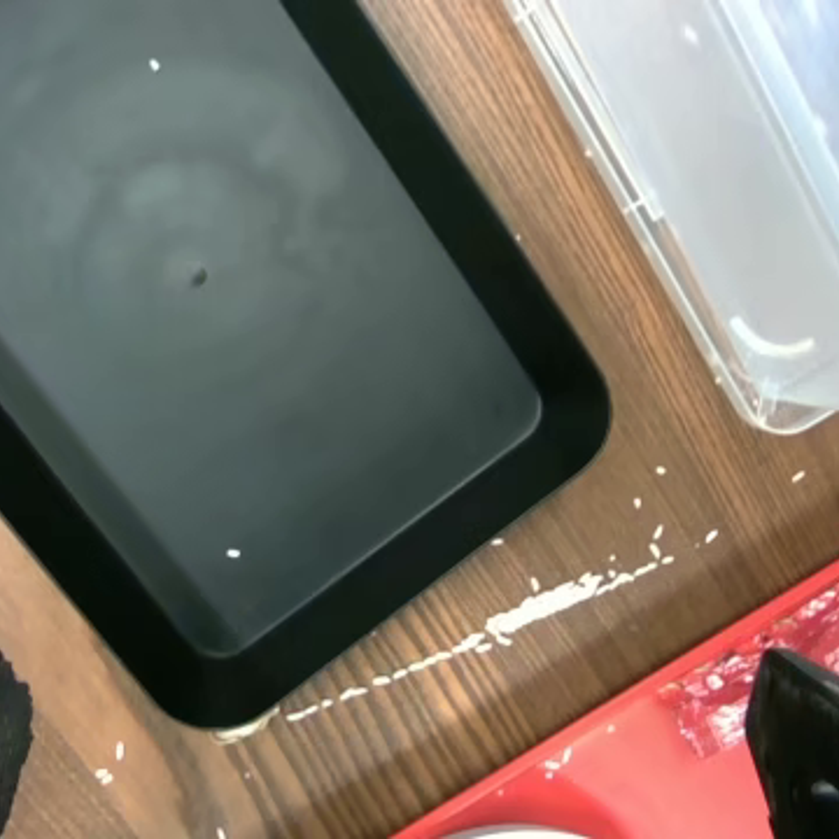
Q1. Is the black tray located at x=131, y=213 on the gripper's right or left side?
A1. left

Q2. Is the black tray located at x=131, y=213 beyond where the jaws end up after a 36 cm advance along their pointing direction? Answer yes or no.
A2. no

